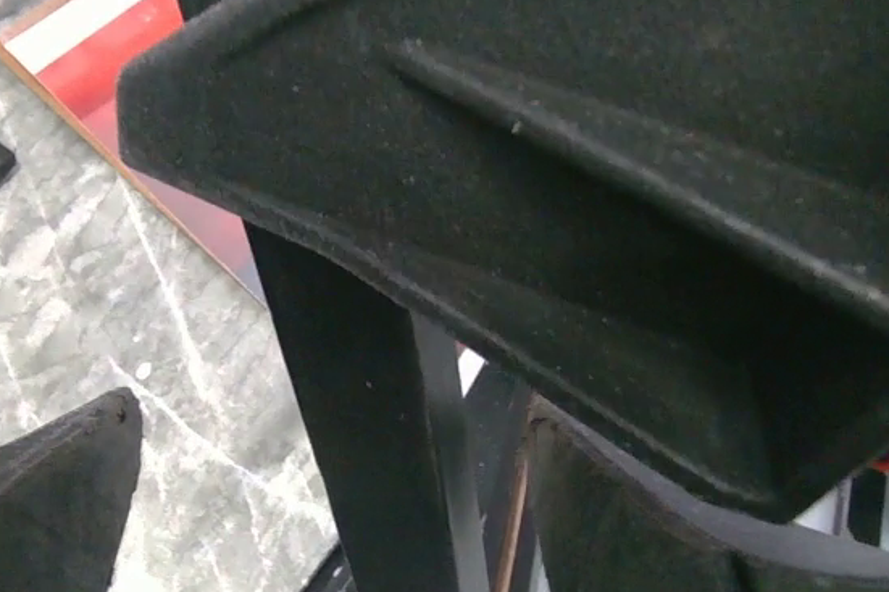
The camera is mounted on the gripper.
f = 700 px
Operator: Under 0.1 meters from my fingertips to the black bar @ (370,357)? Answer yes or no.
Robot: Yes.
